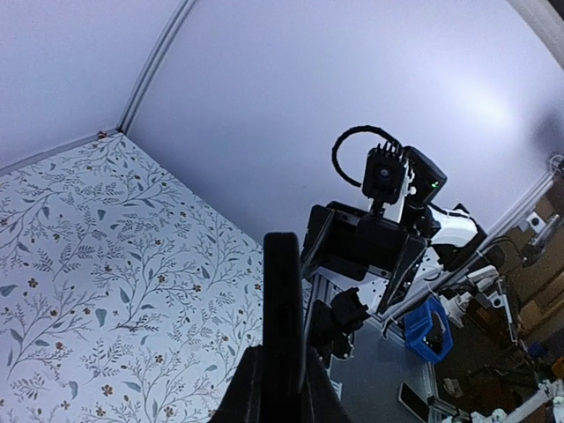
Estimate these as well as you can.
Between the case at (284, 300) and the point at (482, 166), the one closer to the camera is the case at (284, 300).
Of the point at (464, 357) and the point at (252, 119), the one nearer the lens is the point at (252, 119).
The distance between the lens and the point at (421, 162) is 0.313 m.
